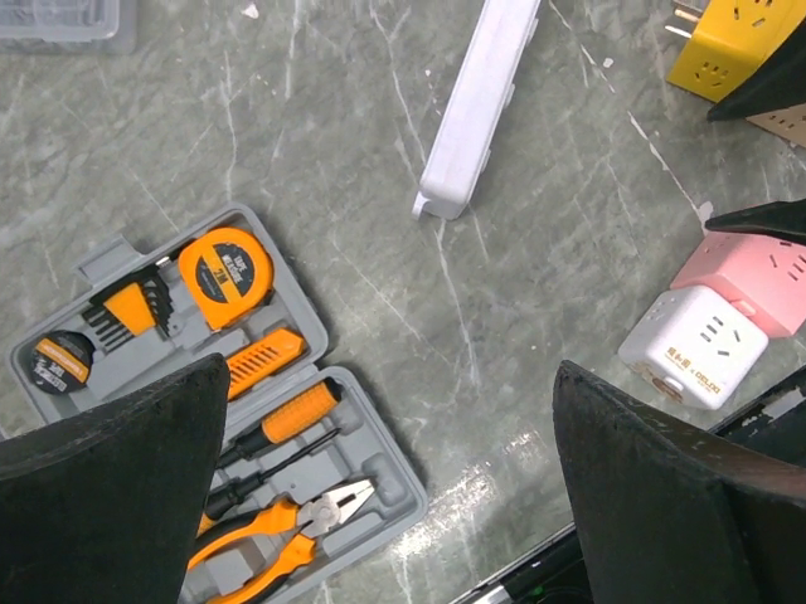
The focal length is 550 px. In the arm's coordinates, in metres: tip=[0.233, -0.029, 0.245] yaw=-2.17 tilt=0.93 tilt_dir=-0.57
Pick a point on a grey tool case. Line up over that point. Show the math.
Grey tool case: at (134, 359)
Where the gripper would land: (418, 343)
Error right in the image ≈ -0.197 m
Error up in the image ≈ -0.012 m
Image right, in the arm's axes = (cos(yaw), sin(yaw)) = (cos(-2.17), sin(-2.17)) = (-0.564, -0.826)
Image up, in the arm's axes = (-sin(yaw), cos(yaw)) = (0.826, -0.564)
Move = error right × image right + error up × image up = -0.197 × (-0.564, -0.826) + (-0.012) × (0.826, -0.564) = (0.101, 0.169) m
New position = tip + move = (0.233, -0.029) + (0.101, 0.169) = (0.334, 0.140) m
Distance to move = √(0.101² + 0.169²) = 0.197 m
Lined up to begin with (within 0.02 m)? 0.197 ≥ 0.02, so no
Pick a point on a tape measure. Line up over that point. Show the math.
Tape measure: at (223, 263)
Where the gripper would land: (418, 343)
Error right in the image ≈ -0.130 m
Error up in the image ≈ 0.053 m
Image right, in the arm's axes = (cos(yaw), sin(yaw)) = (cos(-2.17), sin(-2.17)) = (-0.564, -0.826)
Image up, in the arm's axes = (-sin(yaw), cos(yaw)) = (0.826, -0.564)
Move = error right × image right + error up × image up = -0.130 × (-0.564, -0.826) + 0.053 × (0.826, -0.564) = (0.117, 0.077) m
New position = tip + move = (0.233, -0.029) + (0.117, 0.077) = (0.350, 0.048) m
Distance to move = √(0.117² + 0.077²) = 0.140 m
Lined up to begin with (within 0.02 m)? 0.140 ≥ 0.02, so no
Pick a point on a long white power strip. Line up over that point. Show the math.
Long white power strip: at (482, 91)
Where the gripper would land: (418, 343)
Error right in the image ≈ 0.038 m
Error up in the image ≈ 0.145 m
Image right, in the arm's axes = (cos(yaw), sin(yaw)) = (cos(-2.17), sin(-2.17)) = (-0.564, -0.826)
Image up, in the arm's axes = (-sin(yaw), cos(yaw)) = (0.826, -0.564)
Move = error right × image right + error up × image up = 0.038 × (-0.564, -0.826) + 0.145 × (0.826, -0.564) = (0.098, -0.113) m
New position = tip + move = (0.233, -0.029) + (0.098, -0.113) = (0.331, -0.142) m
Distance to move = √(0.098² + (-0.113)²) = 0.150 m
Lined up to begin with (within 0.02 m)? 0.150 ≥ 0.02, so no
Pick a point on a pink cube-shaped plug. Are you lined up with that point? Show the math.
Pink cube-shaped plug: at (772, 276)
Where the gripper would land: (418, 343)
Error right in the image ≈ 0.211 m
Error up in the image ≈ 0.042 m
Image right, in the arm's axes = (cos(yaw), sin(yaw)) = (cos(-2.17), sin(-2.17)) = (-0.564, -0.826)
Image up, in the arm's axes = (-sin(yaw), cos(yaw)) = (0.826, -0.564)
Move = error right × image right + error up × image up = 0.211 × (-0.564, -0.826) + 0.042 × (0.826, -0.564) = (-0.084, -0.198) m
New position = tip + move = (0.233, -0.029) + (-0.084, -0.198) = (0.149, -0.227) m
Distance to move = √((-0.084)² + (-0.198)²) = 0.215 m
Lined up (within 0.02 m)? 0.215 ≥ 0.02, so no
